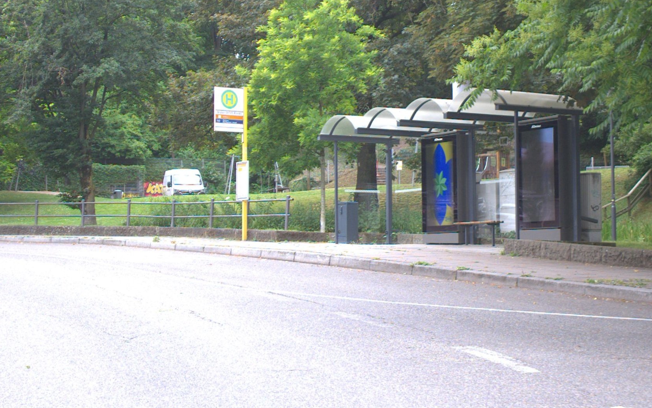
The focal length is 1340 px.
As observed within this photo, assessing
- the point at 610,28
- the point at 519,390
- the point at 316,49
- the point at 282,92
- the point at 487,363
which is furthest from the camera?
the point at 316,49

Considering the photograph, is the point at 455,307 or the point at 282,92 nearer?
the point at 455,307

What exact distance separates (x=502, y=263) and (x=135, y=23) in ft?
67.2

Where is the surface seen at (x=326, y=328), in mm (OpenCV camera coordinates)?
(1, 1233, 13391)

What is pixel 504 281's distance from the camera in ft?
60.3

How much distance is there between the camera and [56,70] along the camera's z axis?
38.6 m

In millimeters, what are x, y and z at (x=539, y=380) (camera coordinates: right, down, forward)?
(1598, 1315, 10054)

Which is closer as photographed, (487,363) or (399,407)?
(399,407)

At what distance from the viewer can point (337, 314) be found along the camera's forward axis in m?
14.6

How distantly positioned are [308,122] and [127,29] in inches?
324

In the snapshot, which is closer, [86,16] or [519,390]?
[519,390]

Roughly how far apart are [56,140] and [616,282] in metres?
25.1

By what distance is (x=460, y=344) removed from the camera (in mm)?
12026

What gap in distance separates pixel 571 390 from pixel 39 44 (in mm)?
30461

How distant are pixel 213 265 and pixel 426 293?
241 inches

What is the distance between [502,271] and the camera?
19.0m

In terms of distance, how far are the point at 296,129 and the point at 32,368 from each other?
25.0m

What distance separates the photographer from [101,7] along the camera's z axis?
127ft

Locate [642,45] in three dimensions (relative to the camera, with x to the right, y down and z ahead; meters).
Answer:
(3.54, -1.77, 15.05)

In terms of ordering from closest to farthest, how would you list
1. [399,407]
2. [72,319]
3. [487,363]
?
[399,407] → [487,363] → [72,319]

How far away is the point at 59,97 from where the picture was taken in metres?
40.3

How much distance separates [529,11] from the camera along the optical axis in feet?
64.4

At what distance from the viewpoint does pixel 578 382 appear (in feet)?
32.7
